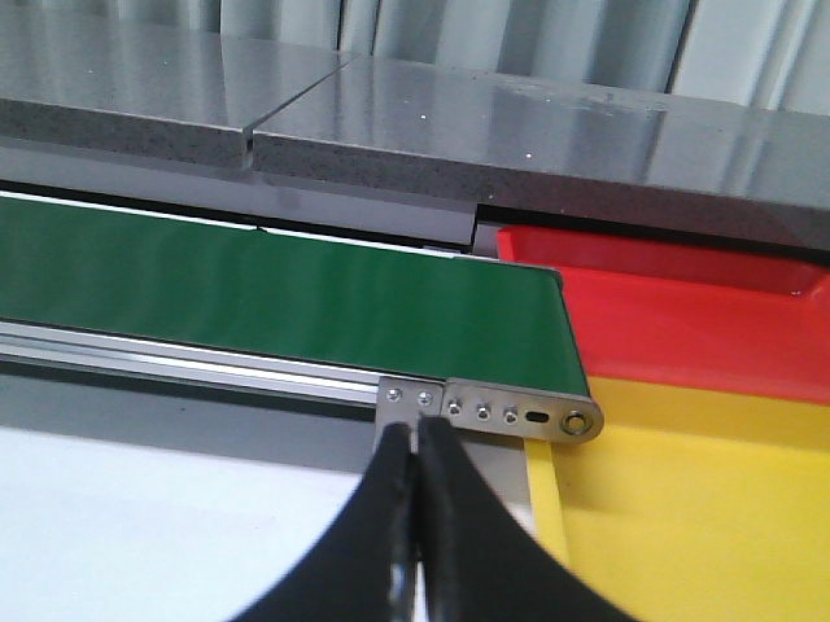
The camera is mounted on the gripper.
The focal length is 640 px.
[request] Sideways adjustment for the yellow tray at (690, 515)?
(a) left: 148 millimetres
(b) right: 148 millimetres
[reply] (b) right: 148 millimetres
[request] Sideways adjustment for the green conveyor belt at (136, 275)?
(a) left: 168 millimetres
(b) right: 168 millimetres
[reply] (a) left: 168 millimetres
[request] Tell me whether the jaws would still fall short of the yellow tray at (690, 515) once pushed 400 millimetres along their axis.
(a) Yes
(b) No
[reply] (b) No
[request] Need the vertical delta between the gripper's pointing axis and the yellow tray at (690, 515) in end-effector coordinates.
(a) down: 164 millimetres
(b) up: 164 millimetres
[reply] (a) down: 164 millimetres
[request] What is the depth value of the green conveyor belt at (136, 275)?
(a) 383 millimetres
(b) 188 millimetres
[reply] (a) 383 millimetres
